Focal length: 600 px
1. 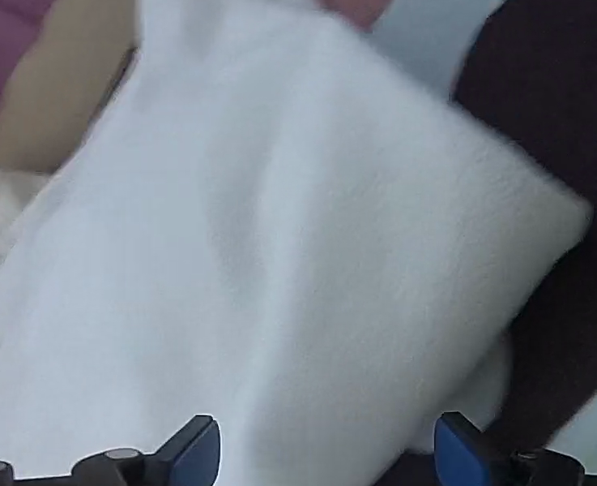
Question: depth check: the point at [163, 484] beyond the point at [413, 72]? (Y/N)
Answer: N

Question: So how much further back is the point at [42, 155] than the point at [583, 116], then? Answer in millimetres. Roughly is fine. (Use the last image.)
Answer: 295

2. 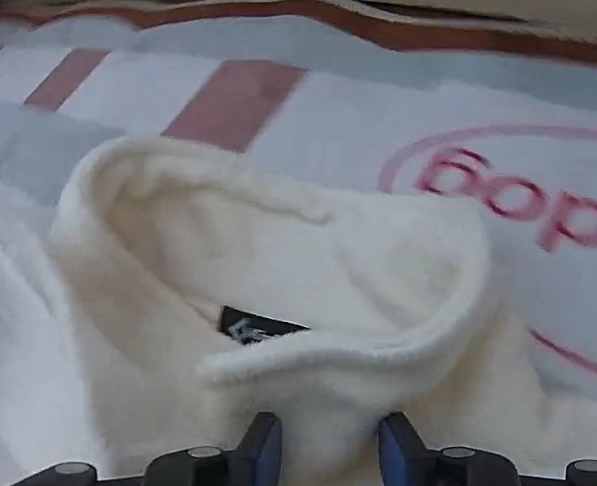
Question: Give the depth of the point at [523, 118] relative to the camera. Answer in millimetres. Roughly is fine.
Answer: 209

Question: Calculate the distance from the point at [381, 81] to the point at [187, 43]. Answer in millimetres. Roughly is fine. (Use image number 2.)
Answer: 142

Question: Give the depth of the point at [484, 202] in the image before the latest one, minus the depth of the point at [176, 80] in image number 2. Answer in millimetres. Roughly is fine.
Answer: -185

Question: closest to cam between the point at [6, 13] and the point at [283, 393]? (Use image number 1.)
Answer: point at [283, 393]

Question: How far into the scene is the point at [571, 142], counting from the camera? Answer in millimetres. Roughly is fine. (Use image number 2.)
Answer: 195

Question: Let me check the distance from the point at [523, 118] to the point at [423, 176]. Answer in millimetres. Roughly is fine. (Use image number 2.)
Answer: 45

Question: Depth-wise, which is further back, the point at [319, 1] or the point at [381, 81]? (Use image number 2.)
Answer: point at [319, 1]

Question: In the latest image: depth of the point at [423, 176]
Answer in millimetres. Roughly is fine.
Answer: 212

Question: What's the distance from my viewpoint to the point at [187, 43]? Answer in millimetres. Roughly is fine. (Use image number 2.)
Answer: 339

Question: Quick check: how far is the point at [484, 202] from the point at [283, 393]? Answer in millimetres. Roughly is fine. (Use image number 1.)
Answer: 68

